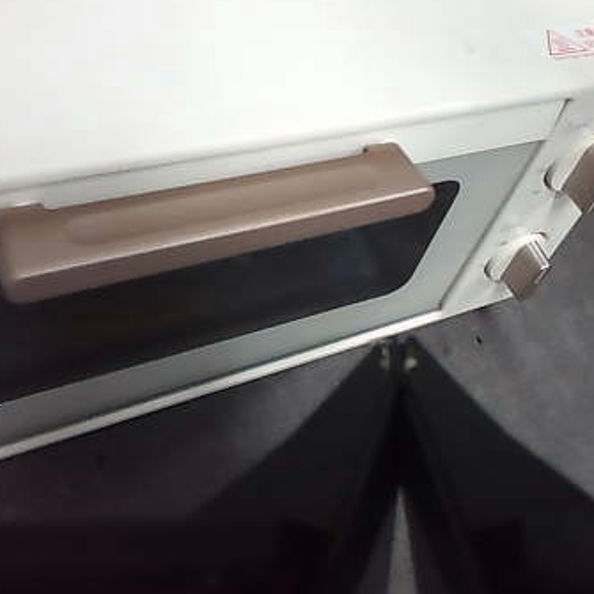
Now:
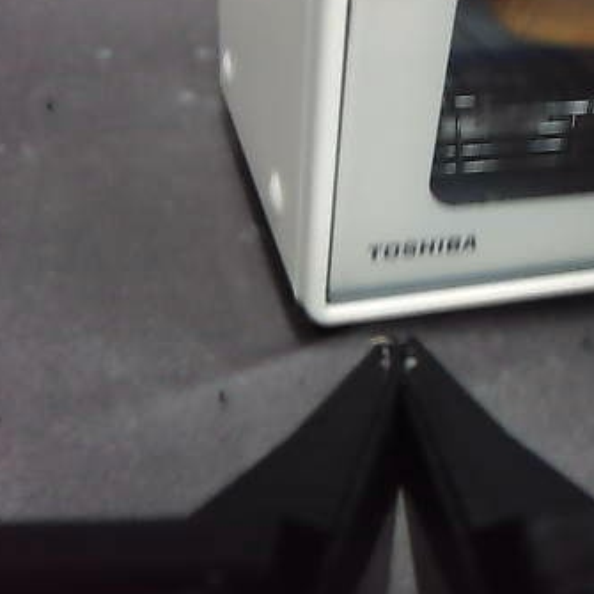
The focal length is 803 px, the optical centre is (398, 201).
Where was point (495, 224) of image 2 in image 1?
out of view
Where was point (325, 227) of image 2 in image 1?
out of view
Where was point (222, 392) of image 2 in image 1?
out of view
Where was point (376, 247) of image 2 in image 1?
out of view
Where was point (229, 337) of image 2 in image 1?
out of view
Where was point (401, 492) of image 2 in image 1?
on the gripper
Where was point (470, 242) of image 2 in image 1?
out of view
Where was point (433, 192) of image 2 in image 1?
out of view
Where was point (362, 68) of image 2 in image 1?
out of view
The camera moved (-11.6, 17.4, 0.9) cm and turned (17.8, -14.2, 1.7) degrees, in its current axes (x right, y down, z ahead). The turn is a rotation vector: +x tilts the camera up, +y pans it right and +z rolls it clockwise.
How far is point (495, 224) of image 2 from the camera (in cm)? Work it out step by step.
In image 1: out of view, so can't triangulate
Depth by eye: about 28.5 cm
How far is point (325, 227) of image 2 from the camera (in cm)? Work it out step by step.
In image 1: out of view, so can't triangulate
Depth by eye: about 25.9 cm
